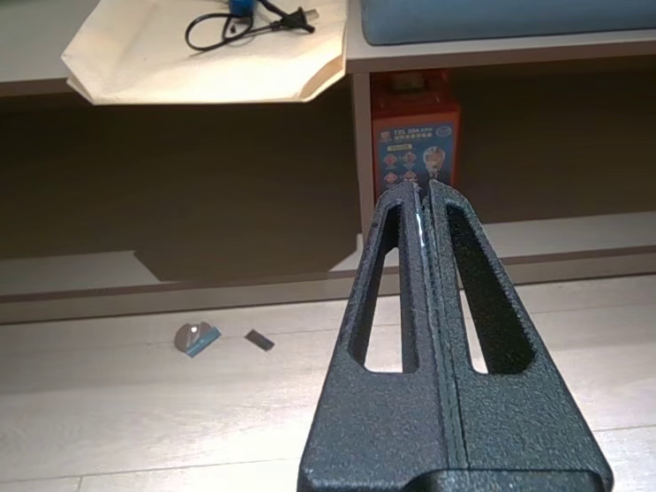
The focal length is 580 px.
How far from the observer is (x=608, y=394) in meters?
0.773

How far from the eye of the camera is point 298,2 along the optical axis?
2.273 ft

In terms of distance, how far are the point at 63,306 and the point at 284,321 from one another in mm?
337

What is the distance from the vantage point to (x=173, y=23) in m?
0.665

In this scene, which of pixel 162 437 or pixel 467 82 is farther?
pixel 467 82

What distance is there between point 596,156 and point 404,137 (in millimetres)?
409

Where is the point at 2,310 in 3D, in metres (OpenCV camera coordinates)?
(-0.491, 0.097, 0.910)

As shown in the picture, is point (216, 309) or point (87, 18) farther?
point (216, 309)

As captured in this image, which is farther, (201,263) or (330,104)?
(330,104)

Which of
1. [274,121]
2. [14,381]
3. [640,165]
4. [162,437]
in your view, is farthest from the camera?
[274,121]

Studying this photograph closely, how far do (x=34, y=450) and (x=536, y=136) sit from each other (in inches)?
37.21

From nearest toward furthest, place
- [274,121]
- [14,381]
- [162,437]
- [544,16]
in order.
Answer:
[544,16], [162,437], [14,381], [274,121]

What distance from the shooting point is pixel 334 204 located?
0.956m

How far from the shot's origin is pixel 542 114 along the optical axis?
1.086 meters

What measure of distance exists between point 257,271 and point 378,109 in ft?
0.986

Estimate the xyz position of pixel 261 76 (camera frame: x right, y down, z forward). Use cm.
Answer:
(-6.6, -17.4, 58.6)

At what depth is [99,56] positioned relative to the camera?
2.007 ft

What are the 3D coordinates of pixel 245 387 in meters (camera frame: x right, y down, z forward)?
(-0.115, 0.199, 0.832)

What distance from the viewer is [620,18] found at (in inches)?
23.70

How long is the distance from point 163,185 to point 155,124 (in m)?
0.188

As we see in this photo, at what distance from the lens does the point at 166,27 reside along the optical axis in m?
0.659

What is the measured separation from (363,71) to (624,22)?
298 millimetres

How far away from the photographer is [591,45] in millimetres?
606
